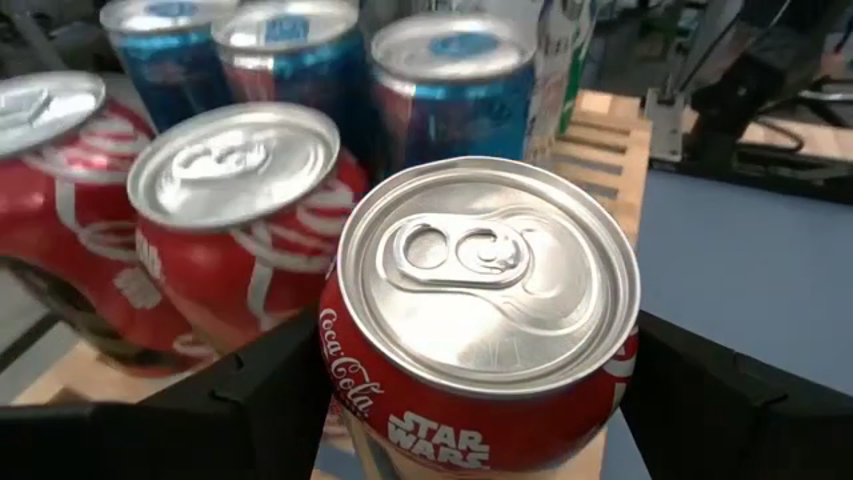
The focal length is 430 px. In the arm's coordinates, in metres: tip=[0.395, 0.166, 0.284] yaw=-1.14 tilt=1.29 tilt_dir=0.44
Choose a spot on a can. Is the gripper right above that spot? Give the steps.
Can: at (476, 314)
Where the gripper would land: (470, 319)
Error right in the image ≈ -0.001 m
Error up in the image ≈ -0.022 m
Image right, in the arm's axes = (cos(yaw), sin(yaw)) = (cos(-1.14), sin(-1.14)) = (0.418, -0.909)
Image up, in the arm's axes = (-sin(yaw), cos(yaw)) = (0.909, 0.418)
Move = error right * image right + error up * image up = -0.001 * (0.418, -0.909) + (-0.022) * (0.909, 0.418) = (-0.020, -0.008) m
Goal = tip + move = (0.395, 0.166) + (-0.020, -0.008) = (0.375, 0.158) m
Distance to move = sqrt((-0.020)^2 + (-0.008)^2) = 0.022 m
Lined up (within 0.02 m)? 0.022 >= 0.02, so no
